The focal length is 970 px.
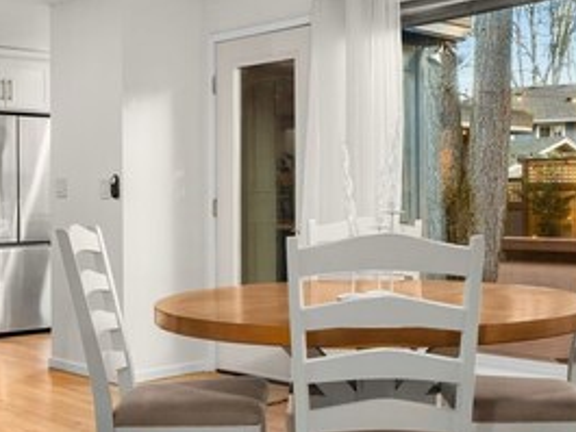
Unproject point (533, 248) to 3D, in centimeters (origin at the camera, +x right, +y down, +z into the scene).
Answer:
(118, 16, 461)

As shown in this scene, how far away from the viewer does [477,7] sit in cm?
474

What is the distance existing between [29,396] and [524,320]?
12.3 feet

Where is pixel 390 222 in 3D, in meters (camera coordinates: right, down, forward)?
(0.33, 0.02, 3.15)

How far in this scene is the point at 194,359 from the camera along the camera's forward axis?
622 cm

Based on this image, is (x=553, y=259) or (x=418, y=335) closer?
(x=418, y=335)

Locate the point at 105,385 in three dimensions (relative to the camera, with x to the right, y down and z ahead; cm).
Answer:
(-54, 51, 294)

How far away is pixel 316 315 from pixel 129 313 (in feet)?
12.6

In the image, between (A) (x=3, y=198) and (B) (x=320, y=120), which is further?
(A) (x=3, y=198)

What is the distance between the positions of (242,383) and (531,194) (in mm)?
2065

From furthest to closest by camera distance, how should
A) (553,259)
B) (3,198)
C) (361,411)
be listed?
1. (3,198)
2. (553,259)
3. (361,411)

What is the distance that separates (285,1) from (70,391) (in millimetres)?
2570

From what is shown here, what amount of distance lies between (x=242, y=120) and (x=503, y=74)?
1.86 metres

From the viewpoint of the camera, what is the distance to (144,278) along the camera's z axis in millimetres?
5990

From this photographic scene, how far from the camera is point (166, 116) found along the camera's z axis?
609 cm

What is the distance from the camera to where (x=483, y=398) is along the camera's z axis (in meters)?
2.86

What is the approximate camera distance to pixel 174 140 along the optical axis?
20.1ft

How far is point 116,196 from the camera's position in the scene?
598 cm

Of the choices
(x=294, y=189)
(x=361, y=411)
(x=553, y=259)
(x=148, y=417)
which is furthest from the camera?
(x=294, y=189)

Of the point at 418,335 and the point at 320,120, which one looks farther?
the point at 320,120

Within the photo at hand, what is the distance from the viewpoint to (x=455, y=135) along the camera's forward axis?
16.2 feet

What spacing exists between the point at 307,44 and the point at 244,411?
315 centimetres

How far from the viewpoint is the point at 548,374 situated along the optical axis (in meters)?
4.46
